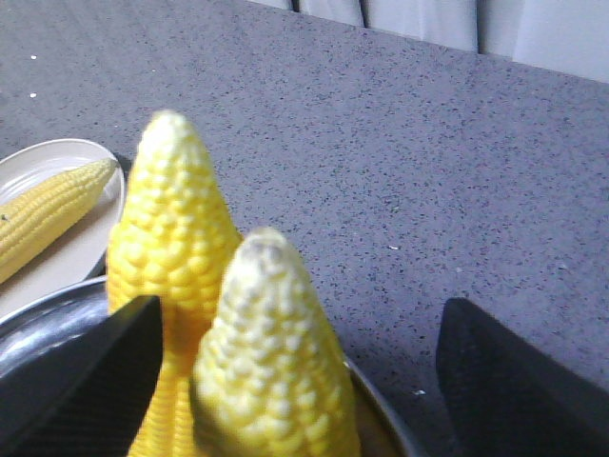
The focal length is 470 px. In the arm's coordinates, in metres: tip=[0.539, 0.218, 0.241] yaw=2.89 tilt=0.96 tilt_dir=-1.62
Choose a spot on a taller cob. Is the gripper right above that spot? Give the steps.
Taller cob: at (172, 219)
Spot straight below the gripper: (303, 327)
Gap right in the image ≈ -0.024 m
Gap up in the image ≈ 0.019 m
Image right, in the arm's axes = (cos(yaw), sin(yaw)) = (cos(2.89), sin(2.89)) = (-0.969, 0.249)
Image up, in the arm's axes = (-sin(yaw), cos(yaw)) = (-0.249, -0.969)
Move = gap right × image right + gap up × image up = -0.024 × (-0.969, 0.249) + 0.019 × (-0.249, -0.969) = (0.019, -0.024) m
Target = tip + move = (0.539, 0.218) + (0.019, -0.024) = (0.558, 0.194) m
Length of the move = √(0.019² + (-0.024)²) = 0.031 m
Lined up (within 0.02 m)? 0.031 ≥ 0.02, so no
